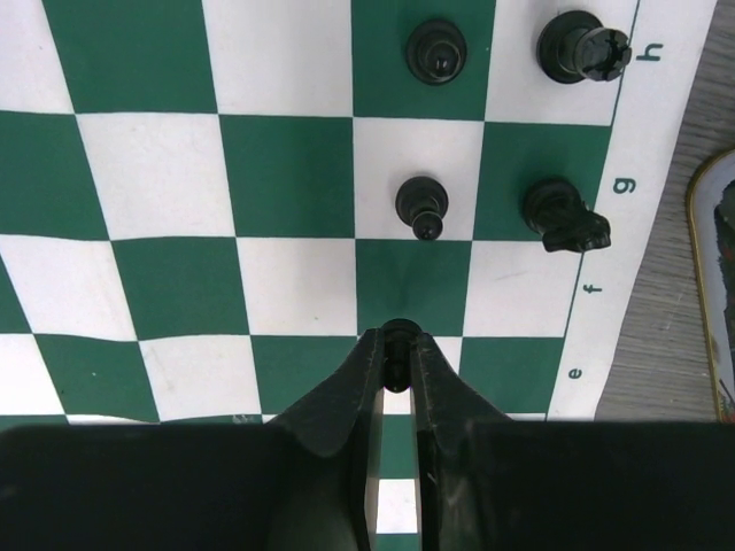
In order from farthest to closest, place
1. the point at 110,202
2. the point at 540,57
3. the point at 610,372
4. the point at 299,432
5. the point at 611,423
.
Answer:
the point at 610,372 → the point at 110,202 → the point at 540,57 → the point at 299,432 → the point at 611,423

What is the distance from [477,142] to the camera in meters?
0.141

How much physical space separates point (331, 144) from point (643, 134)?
0.090 meters

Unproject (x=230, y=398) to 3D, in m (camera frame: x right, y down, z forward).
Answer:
(-0.051, 0.046, 0.189)

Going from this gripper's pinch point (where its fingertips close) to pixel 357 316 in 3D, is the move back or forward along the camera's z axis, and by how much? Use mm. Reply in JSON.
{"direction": "forward", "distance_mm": 21}

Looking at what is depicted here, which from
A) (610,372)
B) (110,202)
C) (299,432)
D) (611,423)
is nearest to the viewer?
(611,423)

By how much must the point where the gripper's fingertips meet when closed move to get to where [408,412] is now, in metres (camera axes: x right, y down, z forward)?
(0.007, 0.033, 0.042)

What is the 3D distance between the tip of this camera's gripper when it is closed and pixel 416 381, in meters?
0.036

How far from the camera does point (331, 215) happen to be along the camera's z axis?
15.3 centimetres

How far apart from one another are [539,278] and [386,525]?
137 mm

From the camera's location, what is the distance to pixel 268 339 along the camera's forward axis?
0.175 m

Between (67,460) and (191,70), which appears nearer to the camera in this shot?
(67,460)

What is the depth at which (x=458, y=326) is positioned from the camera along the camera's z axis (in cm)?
17.2

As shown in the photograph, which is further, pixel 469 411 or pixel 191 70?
pixel 191 70

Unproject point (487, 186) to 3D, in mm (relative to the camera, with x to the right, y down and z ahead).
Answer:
(36, -27, 147)

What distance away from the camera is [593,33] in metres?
0.107

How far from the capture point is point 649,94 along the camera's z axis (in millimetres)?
133

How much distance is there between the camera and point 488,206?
15.0cm

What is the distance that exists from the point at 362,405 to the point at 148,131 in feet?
0.333

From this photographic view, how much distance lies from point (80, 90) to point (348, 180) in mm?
74

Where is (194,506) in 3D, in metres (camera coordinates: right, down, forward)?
(-0.011, 0.015, 0.032)

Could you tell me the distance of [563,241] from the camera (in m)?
0.128

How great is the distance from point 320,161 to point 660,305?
127 millimetres

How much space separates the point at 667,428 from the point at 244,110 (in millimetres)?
132

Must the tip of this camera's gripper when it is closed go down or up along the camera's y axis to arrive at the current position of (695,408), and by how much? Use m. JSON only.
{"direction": "down", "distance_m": 0.034}

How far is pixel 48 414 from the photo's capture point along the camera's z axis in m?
0.194

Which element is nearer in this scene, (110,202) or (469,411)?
(469,411)
